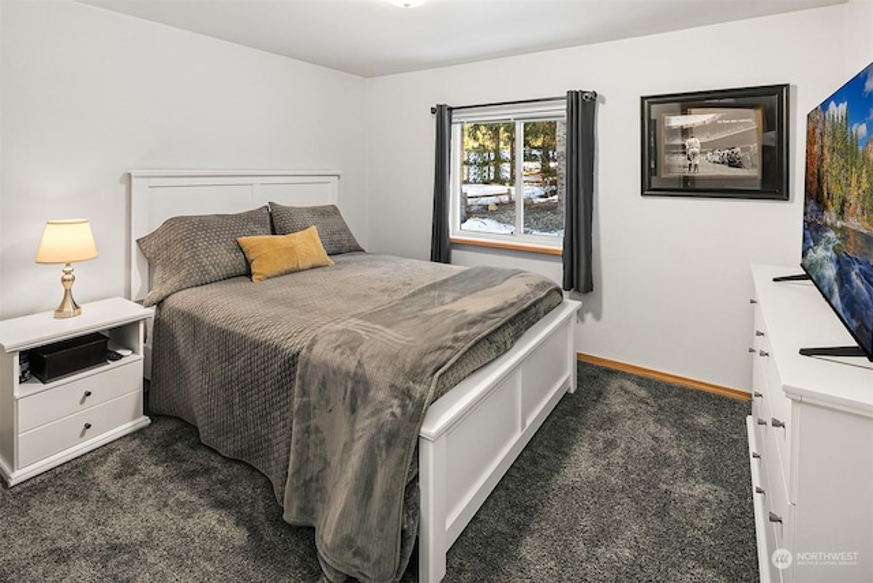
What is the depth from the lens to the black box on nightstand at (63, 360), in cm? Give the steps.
Edges: (28, 368), (108, 345)
Actual size across the view ≈ 39.0 cm
Size in pixels = √((108 - 28)² + (368 - 345)²) = 83 px
Focal length ≈ 500 px
Distance = focal length · actual size / size in pixels = 500 · 39.0 / 83 = 234.9 cm
